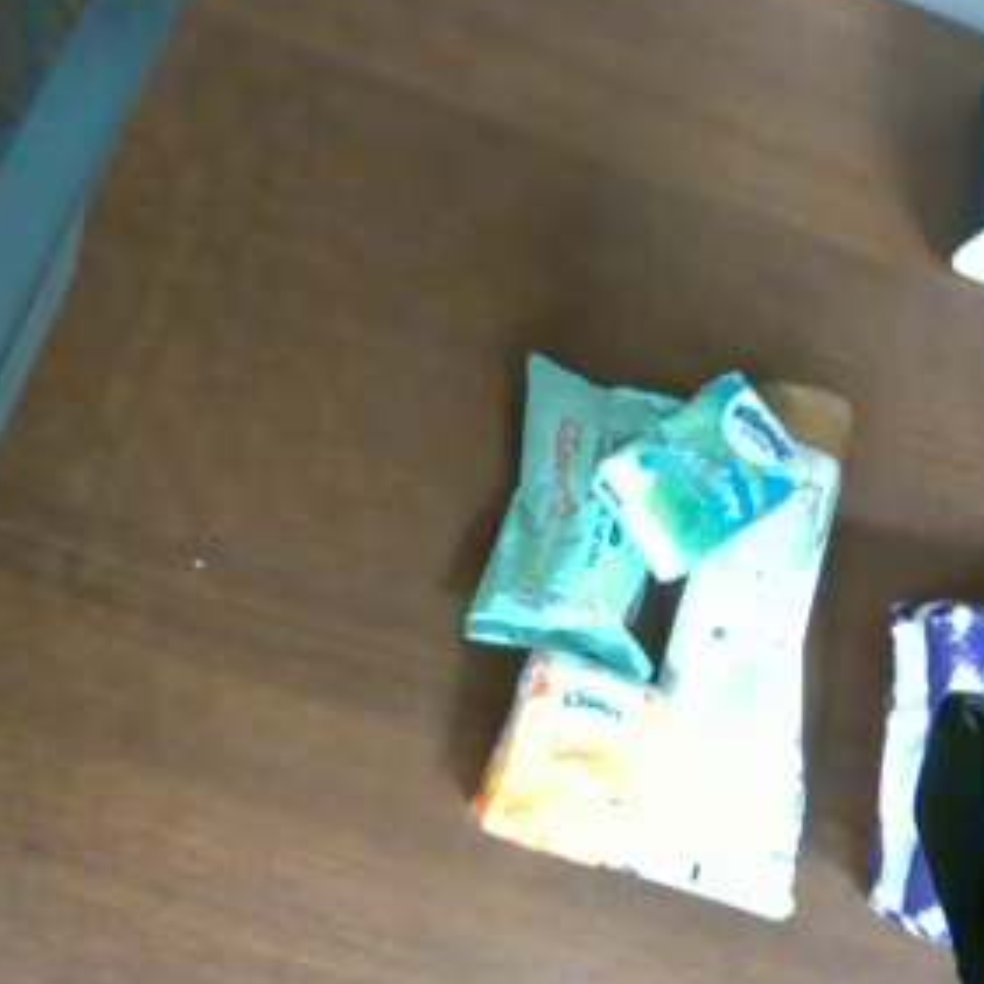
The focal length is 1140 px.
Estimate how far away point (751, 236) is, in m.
0.55
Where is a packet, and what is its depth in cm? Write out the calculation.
Pixel: (562, 583)
Endpoints: (557, 649), (618, 390)
Size in pixels = √((618 − 557)² + (649 − 390)²) = 266 px
Actual size ≈ 11.3 cm
Depth = focal length × actual size ÷ size in pixels = 1140 × 11.3 ÷ 266 = 48.4 cm
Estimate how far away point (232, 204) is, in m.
0.51
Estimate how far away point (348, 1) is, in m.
0.54
